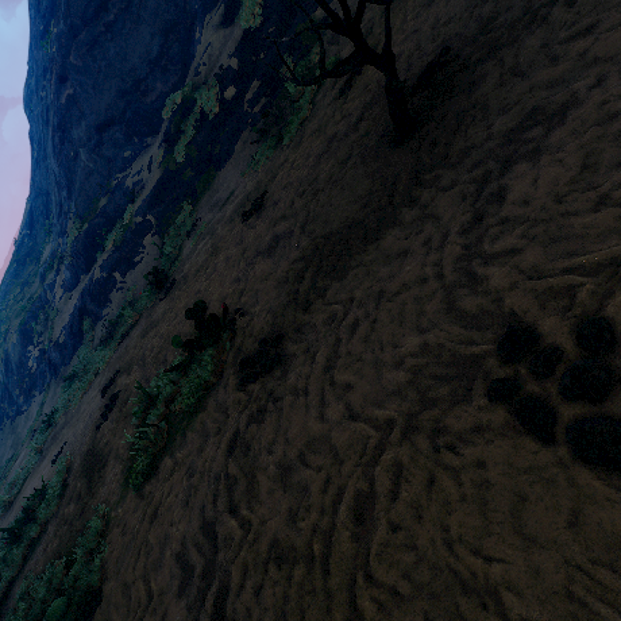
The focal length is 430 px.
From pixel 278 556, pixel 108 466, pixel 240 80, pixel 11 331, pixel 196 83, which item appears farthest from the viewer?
pixel 11 331

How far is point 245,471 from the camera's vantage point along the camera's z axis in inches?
143

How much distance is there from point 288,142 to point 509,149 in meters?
6.90

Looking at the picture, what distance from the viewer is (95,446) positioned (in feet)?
28.0

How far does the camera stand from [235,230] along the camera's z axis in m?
8.94

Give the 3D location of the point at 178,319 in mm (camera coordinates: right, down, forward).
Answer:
(-2698, 193, 8704)

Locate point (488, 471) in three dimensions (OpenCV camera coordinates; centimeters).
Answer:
(81, 75, 199)

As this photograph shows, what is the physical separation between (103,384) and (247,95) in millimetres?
9450

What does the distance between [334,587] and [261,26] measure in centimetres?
1437

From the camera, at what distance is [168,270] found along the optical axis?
1331cm

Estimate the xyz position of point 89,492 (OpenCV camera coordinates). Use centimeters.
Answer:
(-372, 306, 700)

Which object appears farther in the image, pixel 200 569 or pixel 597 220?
pixel 200 569

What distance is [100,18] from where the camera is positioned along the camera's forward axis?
2032cm

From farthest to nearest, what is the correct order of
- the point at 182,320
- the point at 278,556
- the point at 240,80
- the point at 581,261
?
the point at 240,80, the point at 182,320, the point at 278,556, the point at 581,261

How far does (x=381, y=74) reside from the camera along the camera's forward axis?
668cm

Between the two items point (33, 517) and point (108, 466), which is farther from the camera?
point (33, 517)

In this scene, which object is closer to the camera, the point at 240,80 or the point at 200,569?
the point at 200,569

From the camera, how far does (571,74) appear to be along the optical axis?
3158 mm

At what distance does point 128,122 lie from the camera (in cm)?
2043

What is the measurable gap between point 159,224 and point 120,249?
271 cm

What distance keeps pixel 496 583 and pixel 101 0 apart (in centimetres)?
2603

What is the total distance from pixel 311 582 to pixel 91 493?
19.2 feet

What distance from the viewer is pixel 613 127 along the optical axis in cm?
257
